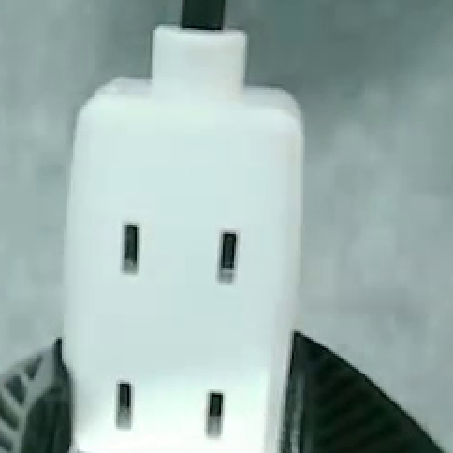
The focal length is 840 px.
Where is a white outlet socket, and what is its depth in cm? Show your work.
Pixel: (186, 246)
Edge pixels: (64, 240), (298, 254)
Size in pixels = sqrt((298 - 64)**2 + (254 - 240)**2) = 234 px
Actual size ~ 3.1 cm
Distance = focal length * actual size / size in pixels = 840 * 3.1 / 234 = 11.1 cm
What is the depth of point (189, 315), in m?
0.112
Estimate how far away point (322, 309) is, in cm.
18.5
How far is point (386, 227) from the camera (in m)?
0.178
